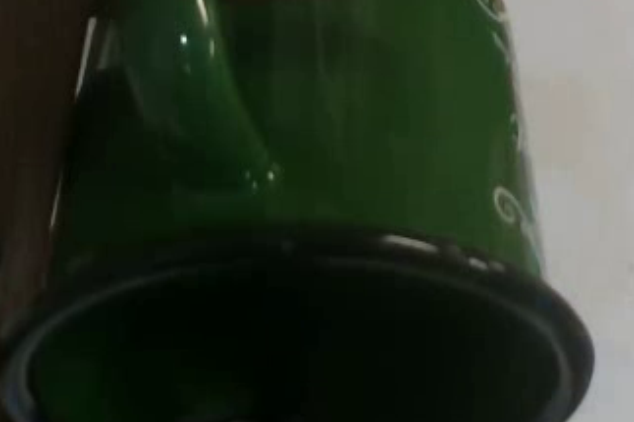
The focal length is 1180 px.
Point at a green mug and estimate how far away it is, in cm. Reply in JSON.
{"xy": [295, 230], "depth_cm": 14.7}
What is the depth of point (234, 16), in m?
0.165
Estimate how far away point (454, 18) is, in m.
0.180
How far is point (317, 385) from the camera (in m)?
0.212
